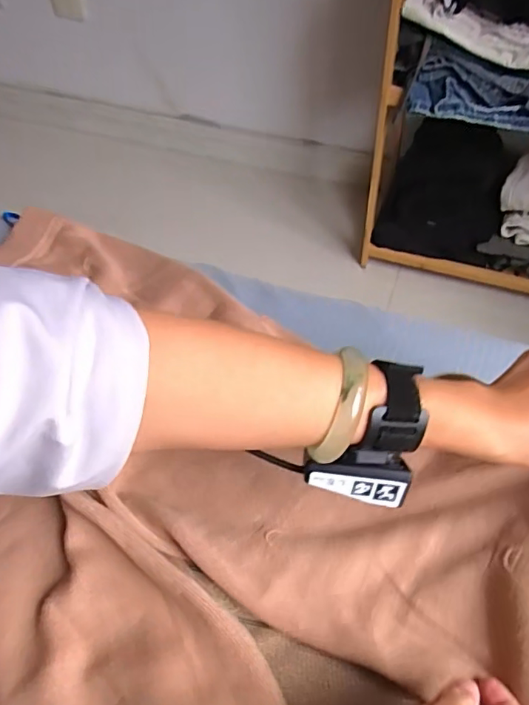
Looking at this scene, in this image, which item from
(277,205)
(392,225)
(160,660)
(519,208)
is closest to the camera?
(160,660)

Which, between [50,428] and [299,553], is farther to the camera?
[299,553]

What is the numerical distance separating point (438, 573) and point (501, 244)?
1.133m

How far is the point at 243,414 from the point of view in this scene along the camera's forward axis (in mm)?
278

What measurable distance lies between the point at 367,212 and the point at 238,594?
1.222 m

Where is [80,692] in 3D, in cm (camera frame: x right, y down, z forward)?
(-13.6, 25.1, 37.2)

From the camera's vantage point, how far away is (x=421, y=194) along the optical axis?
139.9cm

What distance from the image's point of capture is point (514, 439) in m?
0.316

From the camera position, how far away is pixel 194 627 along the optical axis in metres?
0.374

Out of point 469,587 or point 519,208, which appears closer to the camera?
point 469,587

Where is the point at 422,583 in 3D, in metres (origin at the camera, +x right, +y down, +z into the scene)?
(0.121, 0.178, 0.382)

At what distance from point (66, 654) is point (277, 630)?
15.9 cm

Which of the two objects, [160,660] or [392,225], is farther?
[392,225]

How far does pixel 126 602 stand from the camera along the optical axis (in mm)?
412

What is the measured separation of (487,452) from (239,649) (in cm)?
22.2

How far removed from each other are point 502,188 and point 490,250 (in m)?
0.140

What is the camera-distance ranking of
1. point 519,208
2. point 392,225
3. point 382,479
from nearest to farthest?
point 382,479 → point 519,208 → point 392,225

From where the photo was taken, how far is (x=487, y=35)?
104.7 cm

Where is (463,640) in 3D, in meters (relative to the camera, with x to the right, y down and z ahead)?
(0.145, 0.210, 0.353)

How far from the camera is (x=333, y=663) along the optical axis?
0.370 meters

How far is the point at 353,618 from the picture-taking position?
37.6 cm

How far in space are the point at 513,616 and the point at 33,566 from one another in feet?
1.261

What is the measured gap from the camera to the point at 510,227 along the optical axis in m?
1.311
